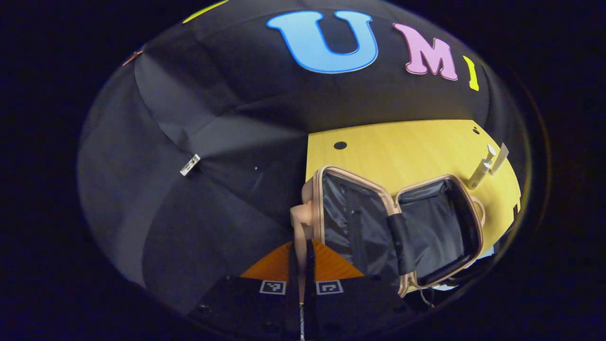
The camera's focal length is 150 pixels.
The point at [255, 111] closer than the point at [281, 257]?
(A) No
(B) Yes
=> A
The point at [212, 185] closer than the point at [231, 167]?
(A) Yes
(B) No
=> A
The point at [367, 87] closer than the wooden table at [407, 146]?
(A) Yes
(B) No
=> A
